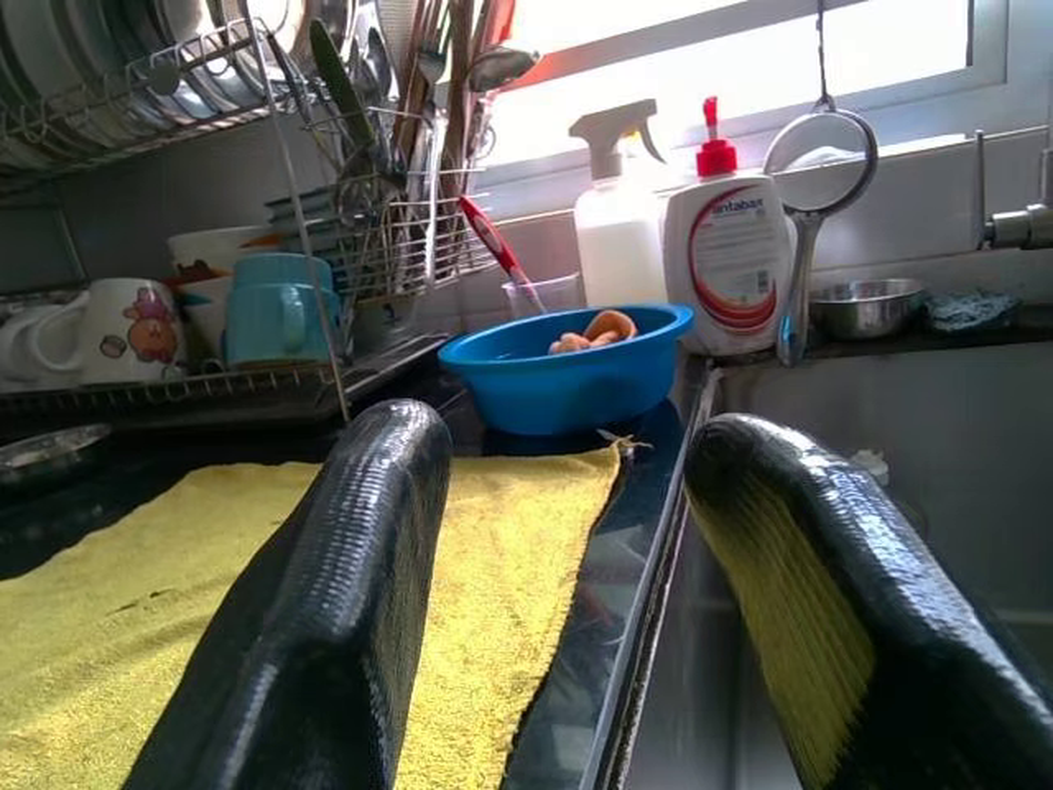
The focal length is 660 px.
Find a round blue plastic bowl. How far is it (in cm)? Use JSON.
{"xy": [642, 362], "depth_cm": 37.7}
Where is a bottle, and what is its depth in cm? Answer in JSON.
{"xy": [729, 250], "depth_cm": 49.3}
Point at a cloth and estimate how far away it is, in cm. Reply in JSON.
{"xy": [104, 624], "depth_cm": 26.5}
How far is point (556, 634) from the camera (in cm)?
20.9
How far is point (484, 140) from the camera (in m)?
0.564
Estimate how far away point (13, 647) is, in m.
0.262
